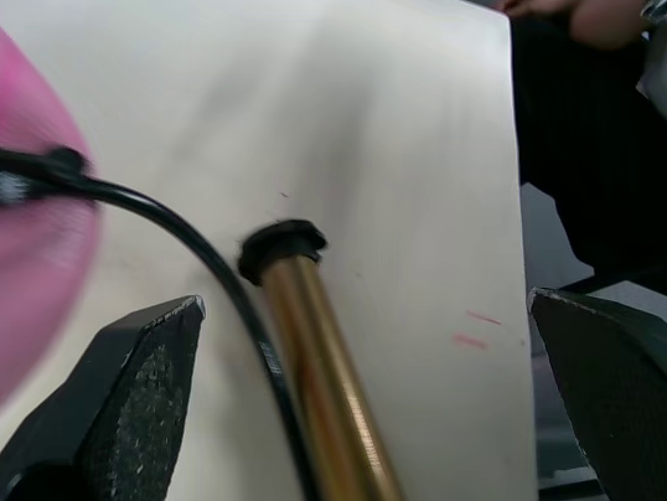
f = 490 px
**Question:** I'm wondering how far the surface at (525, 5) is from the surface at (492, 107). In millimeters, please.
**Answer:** About 584 mm

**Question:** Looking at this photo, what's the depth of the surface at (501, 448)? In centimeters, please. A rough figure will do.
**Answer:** About 23 cm

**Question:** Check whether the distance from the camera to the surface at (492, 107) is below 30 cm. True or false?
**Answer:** False

